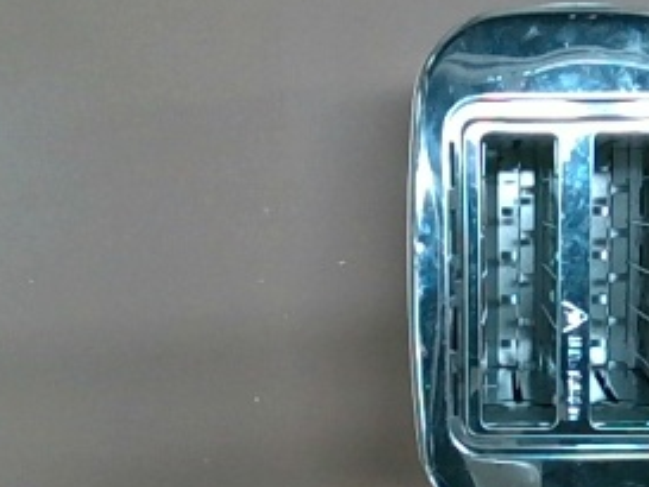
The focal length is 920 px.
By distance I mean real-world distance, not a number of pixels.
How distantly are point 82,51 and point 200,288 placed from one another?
6.72 inches

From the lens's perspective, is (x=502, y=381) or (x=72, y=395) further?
(x=72, y=395)

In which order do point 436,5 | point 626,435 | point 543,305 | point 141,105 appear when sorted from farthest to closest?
point 141,105
point 436,5
point 543,305
point 626,435

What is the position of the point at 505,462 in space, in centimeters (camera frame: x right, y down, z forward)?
(8.5, 10.4, 42.3)

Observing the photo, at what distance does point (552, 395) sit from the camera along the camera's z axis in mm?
440

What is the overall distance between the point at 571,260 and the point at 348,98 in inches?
9.51

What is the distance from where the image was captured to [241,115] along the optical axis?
626 mm

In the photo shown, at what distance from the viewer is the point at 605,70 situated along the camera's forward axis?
40.1 cm

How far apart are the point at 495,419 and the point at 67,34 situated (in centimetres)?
39.0

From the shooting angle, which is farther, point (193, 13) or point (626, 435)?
point (193, 13)

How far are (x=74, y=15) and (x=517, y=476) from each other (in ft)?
1.374

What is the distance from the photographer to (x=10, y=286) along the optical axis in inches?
25.96

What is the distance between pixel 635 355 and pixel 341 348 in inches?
8.19

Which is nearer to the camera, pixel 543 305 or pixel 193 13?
pixel 543 305

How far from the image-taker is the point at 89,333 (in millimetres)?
651

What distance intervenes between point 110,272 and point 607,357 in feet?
1.104

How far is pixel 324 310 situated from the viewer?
62.2 centimetres

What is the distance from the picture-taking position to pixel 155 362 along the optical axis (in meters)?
0.644

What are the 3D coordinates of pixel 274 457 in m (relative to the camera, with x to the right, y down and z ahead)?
(-0.033, 0.147, 0.633)

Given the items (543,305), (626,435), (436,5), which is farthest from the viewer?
(436,5)

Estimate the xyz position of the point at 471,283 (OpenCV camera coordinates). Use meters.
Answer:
(0.069, 0.019, 0.422)

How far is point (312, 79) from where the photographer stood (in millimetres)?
616

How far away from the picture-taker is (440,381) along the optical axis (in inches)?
16.84
